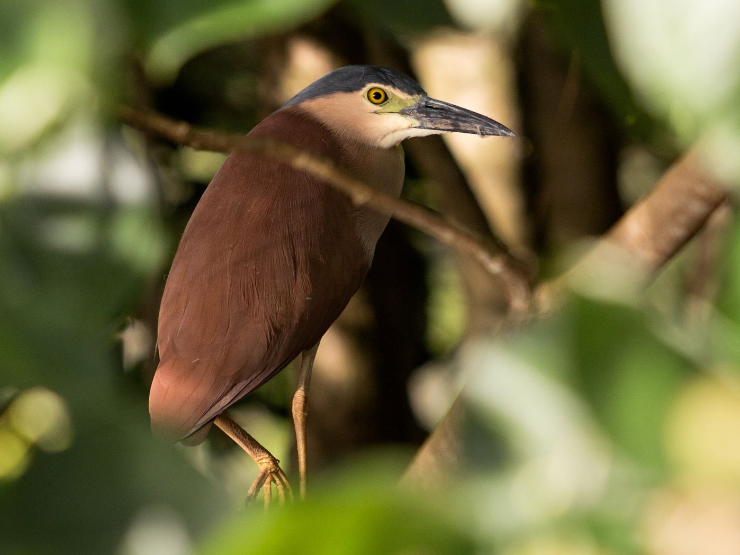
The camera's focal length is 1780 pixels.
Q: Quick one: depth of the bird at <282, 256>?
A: Approx. 3.9 feet.
